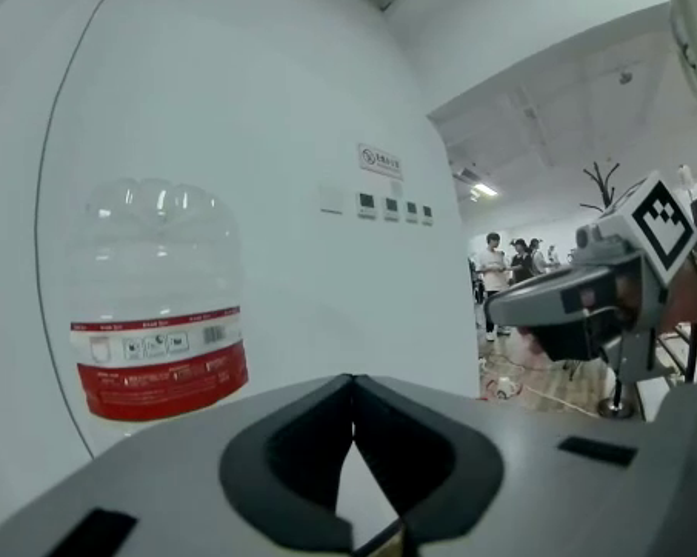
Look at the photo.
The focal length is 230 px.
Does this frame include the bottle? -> yes
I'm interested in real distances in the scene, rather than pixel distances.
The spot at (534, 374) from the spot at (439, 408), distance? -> Best guess: 269.7 centimeters.
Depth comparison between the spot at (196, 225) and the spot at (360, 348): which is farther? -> The spot at (360, 348) is the farther one.
